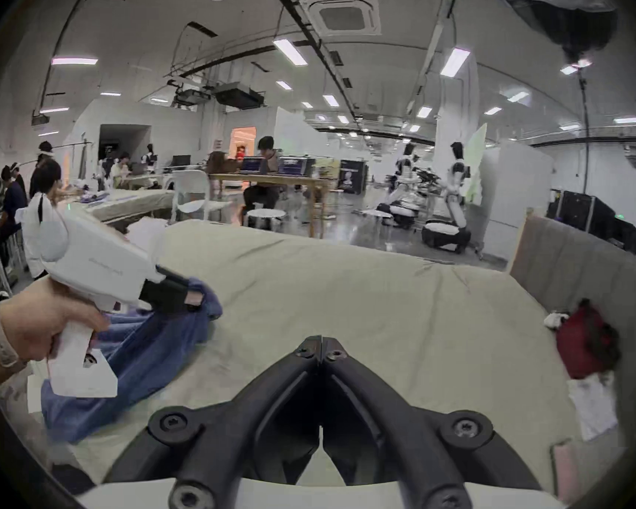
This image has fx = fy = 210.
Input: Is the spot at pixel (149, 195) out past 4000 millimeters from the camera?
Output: nope
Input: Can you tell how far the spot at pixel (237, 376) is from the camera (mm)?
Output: 324
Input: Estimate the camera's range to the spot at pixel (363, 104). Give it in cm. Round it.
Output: 676
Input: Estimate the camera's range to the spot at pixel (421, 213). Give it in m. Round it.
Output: 4.00
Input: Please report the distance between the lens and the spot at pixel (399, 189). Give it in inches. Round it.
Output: 136
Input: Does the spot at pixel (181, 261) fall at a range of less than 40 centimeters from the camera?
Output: nope
